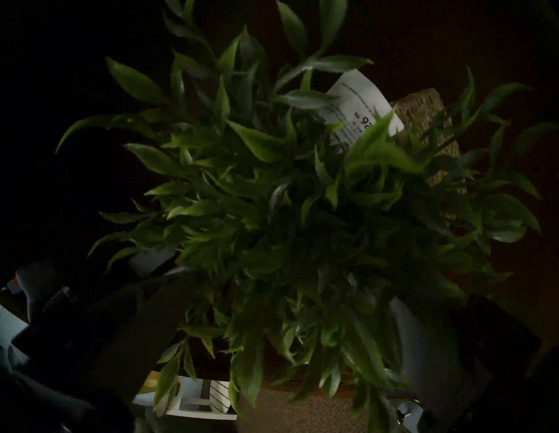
the spot at column 257, row 414 or the spot at column 435, row 317 in front ... spot at column 435, row 317
which nearer the spot at column 260, row 422 or the spot at column 224, row 373 ... spot at column 224, row 373
the spot at column 148, row 262 camera range (m) ... 0.217
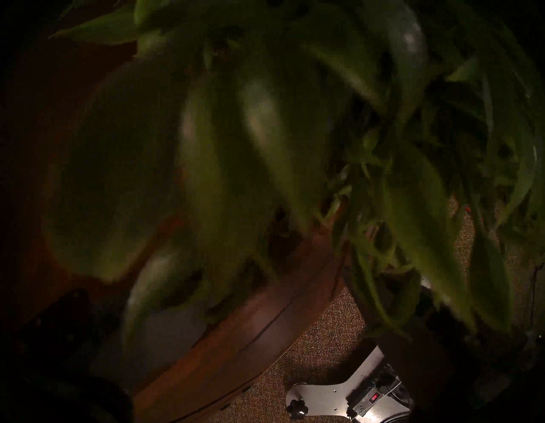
the spot at column 216, row 370 or the spot at column 332, row 319 in front ... spot at column 216, row 370
which nearer the spot at column 297, row 383 or the spot at column 357, row 389 ... spot at column 357, row 389
the spot at column 358, row 399 camera range (m) ... 0.500
